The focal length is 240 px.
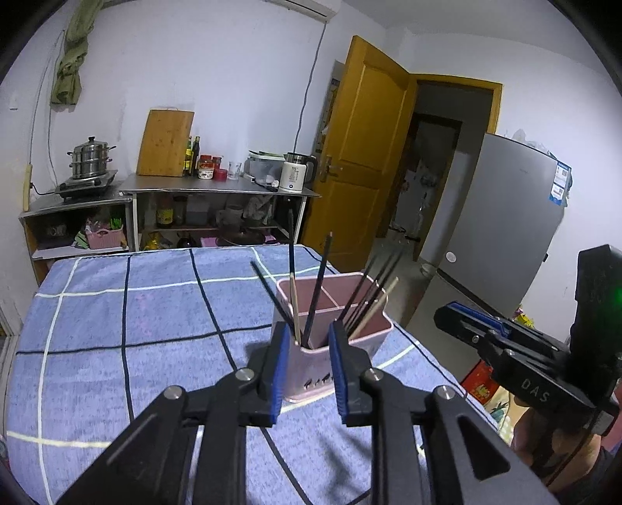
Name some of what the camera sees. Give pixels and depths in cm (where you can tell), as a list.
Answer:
- grey fridge (505,217): 77.8 cm
- blue checked cloth (117,330): 28.7 cm
- yellow door (362,155): 159.9 cm
- chopsticks (317,289)
- steel pot (91,157)

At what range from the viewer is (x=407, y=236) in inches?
145.96

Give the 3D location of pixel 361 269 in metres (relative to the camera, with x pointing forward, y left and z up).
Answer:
(2.345, -0.534, -0.024)

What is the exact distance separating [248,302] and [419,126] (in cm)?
367.8

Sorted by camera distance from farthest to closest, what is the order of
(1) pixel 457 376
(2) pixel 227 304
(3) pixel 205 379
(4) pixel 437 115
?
(4) pixel 437 115 → (1) pixel 457 376 → (2) pixel 227 304 → (3) pixel 205 379

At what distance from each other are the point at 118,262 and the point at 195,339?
30.5 cm

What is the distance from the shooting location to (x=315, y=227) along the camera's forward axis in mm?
1716

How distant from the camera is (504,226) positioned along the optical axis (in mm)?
792

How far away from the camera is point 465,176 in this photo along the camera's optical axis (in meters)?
2.24

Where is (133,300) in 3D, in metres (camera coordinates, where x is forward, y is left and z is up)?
(0.357, 0.324, -0.062)

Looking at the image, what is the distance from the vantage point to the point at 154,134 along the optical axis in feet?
3.55

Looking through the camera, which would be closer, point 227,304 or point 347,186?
point 227,304

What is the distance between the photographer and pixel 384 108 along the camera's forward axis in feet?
4.81

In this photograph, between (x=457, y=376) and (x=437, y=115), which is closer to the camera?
(x=457, y=376)

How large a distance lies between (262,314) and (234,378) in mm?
361

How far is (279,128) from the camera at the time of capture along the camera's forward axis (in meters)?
1.54

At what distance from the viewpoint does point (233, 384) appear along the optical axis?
7.2 centimetres

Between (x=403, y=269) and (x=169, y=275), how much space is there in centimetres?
262.5
